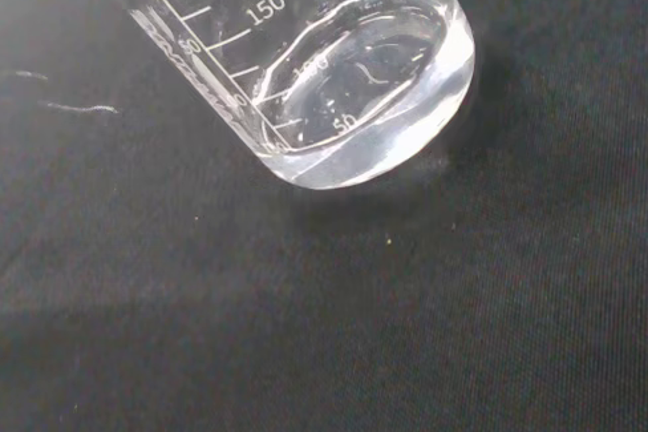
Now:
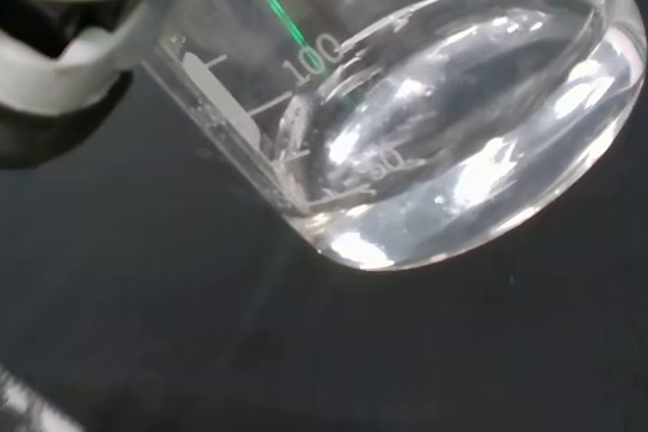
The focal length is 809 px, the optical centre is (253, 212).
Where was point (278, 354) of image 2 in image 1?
[57, 260]
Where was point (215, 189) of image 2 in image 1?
[25, 112]
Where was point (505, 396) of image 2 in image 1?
[253, 255]
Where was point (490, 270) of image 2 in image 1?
hidden
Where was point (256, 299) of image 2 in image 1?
[46, 211]
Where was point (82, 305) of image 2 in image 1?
out of view
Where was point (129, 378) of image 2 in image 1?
out of view
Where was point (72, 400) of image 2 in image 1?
out of view
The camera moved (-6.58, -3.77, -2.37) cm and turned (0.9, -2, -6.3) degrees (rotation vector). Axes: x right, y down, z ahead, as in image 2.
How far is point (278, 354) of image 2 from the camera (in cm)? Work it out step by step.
In image 1: (57, 260)
Lens distortion: small
Corrected for the turn = (57, 260) rotated by (-0.9, 2, 6.3) degrees = (82, 252)
Disparity in x = 82 - 278 = -196 px
Pixels from centre = 82 - 253 = -171 px
Depth = (focal length * move right - pixels from centre * move ahead) / disparity = (809 * (-6.58) - (-171) * (-2.37)) / (-196) = (-5323.22 - 405.27) / (-196) = -5728.49 / (-196) = 29.2 cm
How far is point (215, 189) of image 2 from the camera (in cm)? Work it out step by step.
In image 1: (25, 112)
Lens distortion: small
Corrected for the turn = (25, 112) rotated by (-0.9, 2, 6.3) degrees = (67, 103)
Disparity in x = 67 - 215 = -148 px
Pixels from centre = 67 - 253 = -186 px
Depth = (focal length * move right - pixels from centre * move ahead) / disparity = (809 * (-6.58) - (-186) * (-2.37)) / (-148) = (-5323.22 - 440.82) / (-148) = -5764.04 / (-148) = 38.9 cm
